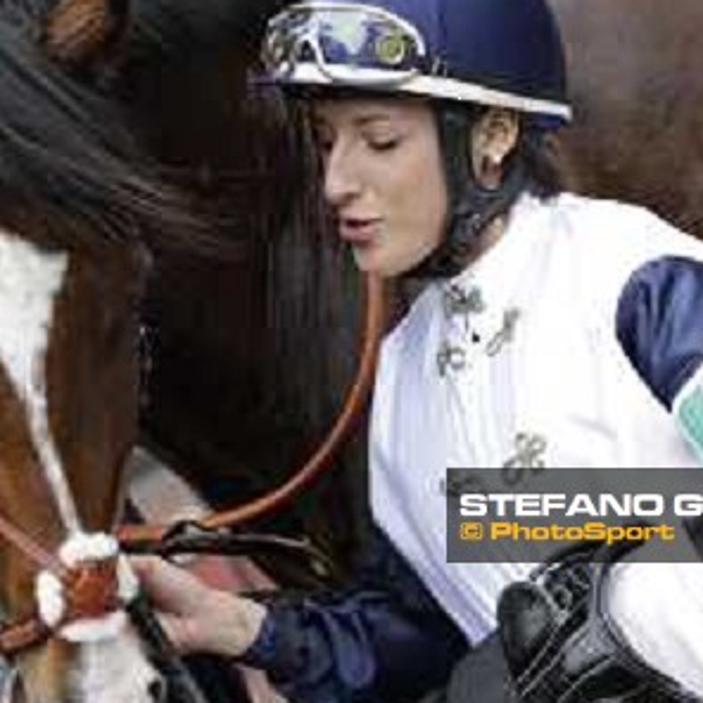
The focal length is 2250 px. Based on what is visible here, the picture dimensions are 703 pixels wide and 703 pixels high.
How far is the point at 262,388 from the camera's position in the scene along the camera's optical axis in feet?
7.08

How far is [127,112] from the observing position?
1.96 meters

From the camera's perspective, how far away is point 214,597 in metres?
2.08

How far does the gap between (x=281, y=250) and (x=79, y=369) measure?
0.29m

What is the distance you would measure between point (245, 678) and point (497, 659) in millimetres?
300

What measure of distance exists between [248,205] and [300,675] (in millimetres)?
443

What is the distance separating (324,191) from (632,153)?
0.30 metres

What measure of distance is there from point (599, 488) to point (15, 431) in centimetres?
52

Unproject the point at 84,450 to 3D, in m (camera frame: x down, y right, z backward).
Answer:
(0.08, -0.23, -1.91)

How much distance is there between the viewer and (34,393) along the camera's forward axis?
1865 mm

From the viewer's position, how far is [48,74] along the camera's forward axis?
1.89m

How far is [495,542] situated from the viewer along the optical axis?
6.79 feet

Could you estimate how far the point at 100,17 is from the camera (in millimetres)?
1913

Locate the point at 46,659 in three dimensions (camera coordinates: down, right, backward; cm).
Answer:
(27, -26, -194)

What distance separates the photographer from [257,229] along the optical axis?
2.09 meters

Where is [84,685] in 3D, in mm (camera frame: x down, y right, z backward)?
(288, -230, -1930)

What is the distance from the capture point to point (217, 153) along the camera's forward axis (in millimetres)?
2060

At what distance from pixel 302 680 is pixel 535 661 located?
22cm
